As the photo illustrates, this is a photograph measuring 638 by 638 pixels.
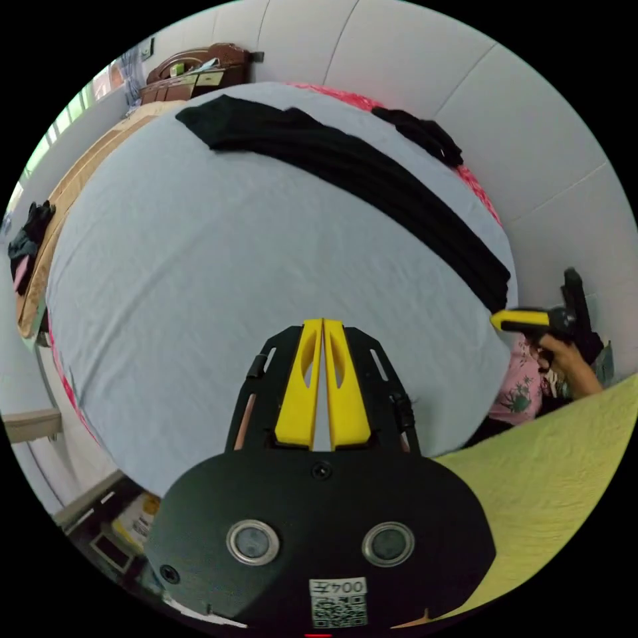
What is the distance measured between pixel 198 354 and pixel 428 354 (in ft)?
1.146

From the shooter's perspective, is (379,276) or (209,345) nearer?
(209,345)

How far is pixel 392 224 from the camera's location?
0.303 meters

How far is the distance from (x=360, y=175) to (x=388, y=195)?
0.226 ft

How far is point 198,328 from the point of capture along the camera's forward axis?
197 mm

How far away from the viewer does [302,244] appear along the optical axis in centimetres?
24.8

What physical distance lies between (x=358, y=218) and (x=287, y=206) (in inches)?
4.70

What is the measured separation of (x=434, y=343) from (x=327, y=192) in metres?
0.326

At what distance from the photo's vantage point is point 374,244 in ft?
0.929

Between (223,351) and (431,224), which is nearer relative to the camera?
(223,351)

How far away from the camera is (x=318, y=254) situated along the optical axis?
253mm

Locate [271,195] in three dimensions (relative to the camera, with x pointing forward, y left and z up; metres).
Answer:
(0.245, 0.082, 0.204)

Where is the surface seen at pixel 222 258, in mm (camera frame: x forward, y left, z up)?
(215, 133, 88)

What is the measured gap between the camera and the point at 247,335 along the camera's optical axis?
8.42 inches

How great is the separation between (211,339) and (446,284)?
41.4 centimetres

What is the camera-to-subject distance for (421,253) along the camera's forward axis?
12.32 inches

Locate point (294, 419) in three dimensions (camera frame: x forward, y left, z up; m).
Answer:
(0.065, 0.011, -0.036)

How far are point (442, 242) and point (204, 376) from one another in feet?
1.600

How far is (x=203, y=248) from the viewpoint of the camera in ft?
0.686

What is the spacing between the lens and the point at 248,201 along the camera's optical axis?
23.4cm

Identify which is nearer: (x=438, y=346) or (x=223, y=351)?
(x=223, y=351)
